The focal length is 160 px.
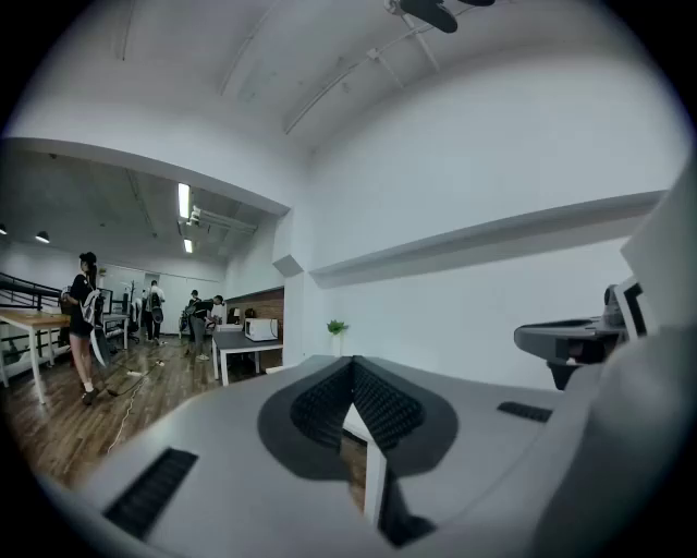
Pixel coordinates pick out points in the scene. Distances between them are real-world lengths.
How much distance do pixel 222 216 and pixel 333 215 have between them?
8.321 ft

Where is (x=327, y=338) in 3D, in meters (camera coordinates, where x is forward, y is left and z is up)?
(1.383, 0.202, -0.518)

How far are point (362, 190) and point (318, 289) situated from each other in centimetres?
92.0

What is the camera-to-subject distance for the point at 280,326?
2.049 m

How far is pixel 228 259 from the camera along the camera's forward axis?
5066mm

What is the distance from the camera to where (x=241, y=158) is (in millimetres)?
1113

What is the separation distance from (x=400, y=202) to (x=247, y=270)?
322.7 cm

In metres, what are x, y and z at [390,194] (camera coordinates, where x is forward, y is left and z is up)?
(0.950, -0.252, 0.534)

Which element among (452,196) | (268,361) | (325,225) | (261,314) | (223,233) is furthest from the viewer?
(223,233)

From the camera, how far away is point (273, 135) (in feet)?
4.428

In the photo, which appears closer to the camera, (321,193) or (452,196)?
(452,196)

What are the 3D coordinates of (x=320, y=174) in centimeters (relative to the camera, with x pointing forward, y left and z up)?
(154.5, 31.2, 110.2)

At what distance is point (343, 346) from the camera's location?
1254 mm

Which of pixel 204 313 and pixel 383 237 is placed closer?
pixel 383 237

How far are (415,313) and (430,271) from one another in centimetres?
25.8

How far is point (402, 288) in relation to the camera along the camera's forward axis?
99.8 centimetres

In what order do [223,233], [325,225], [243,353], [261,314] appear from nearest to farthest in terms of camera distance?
[325,225], [261,314], [243,353], [223,233]

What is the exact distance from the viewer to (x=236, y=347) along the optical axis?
4.545 ft

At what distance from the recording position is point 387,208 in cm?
95.6

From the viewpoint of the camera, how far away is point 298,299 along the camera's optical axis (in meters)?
1.424

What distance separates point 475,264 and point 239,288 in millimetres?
4256

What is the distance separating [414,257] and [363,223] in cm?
40.4
